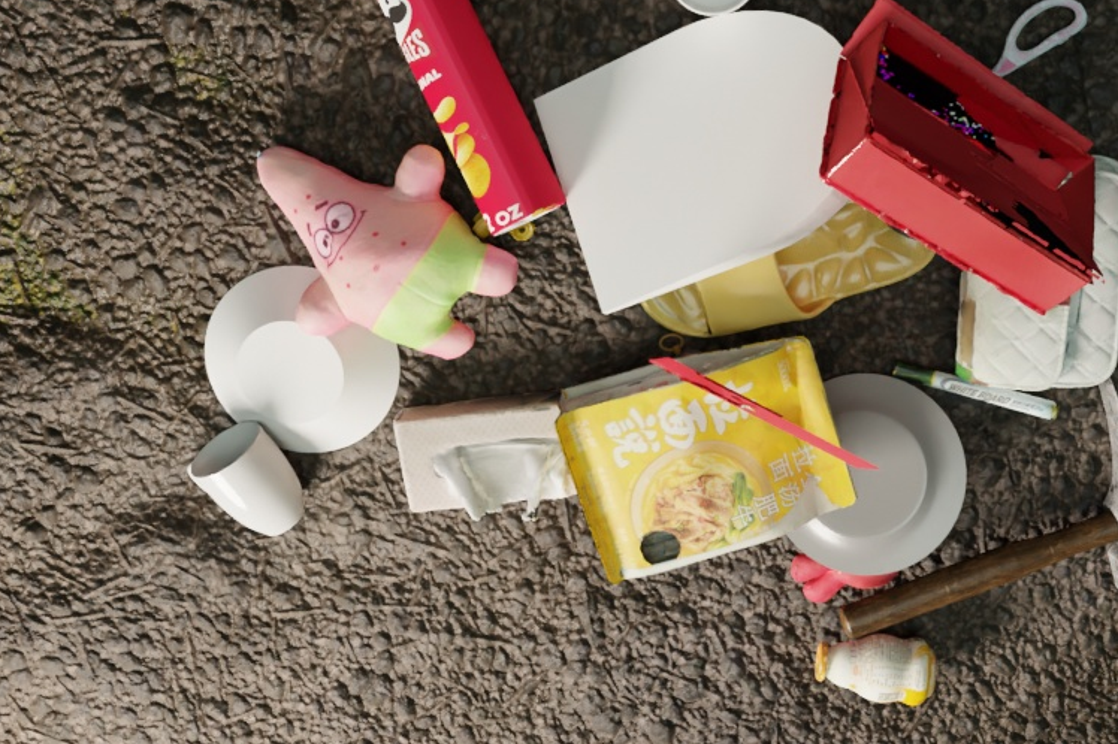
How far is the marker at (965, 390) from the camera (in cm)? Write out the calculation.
Opposite edges: (894, 367), (1057, 412)
Real size across the view: about 14.8 cm
Size in the image = sqrt((1057 - 894)^2 + (412 - 367)^2) = 169 px
Focal length: about 1370 px
Depth = focal length * real size / size in the image = 1370 * 14.8 / 169 = 120.0 cm
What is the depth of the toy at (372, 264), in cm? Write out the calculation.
Opposite edges: (257, 160), (515, 282)
Real size across the view: about 23.9 cm
Size in the image = sqrt((515 - 257)^2 + (282 - 160)^2) = 285 px
Depth = focal length * real size / size in the image = 1370 * 23.9 / 285 = 114.9 cm
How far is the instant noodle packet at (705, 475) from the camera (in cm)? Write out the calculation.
Opposite edges: (577, 492), (833, 418)
Real size across the view: about 22.4 cm
Size in the image = sqrt((833 - 577)^2 + (492 - 418)^2) = 266 px
Depth = focal length * real size / size in the image = 1370 * 22.4 / 266 = 115.4 cm
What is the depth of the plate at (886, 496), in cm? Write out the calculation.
Opposite edges: (902, 380), (855, 574)
Real size across the view: about 17.6 cm
Size in the image = sqrt((902 - 855)^2 + (574 - 380)^2) = 200 px
Depth = focal length * real size / size in the image = 1370 * 17.6 / 200 = 120.6 cm
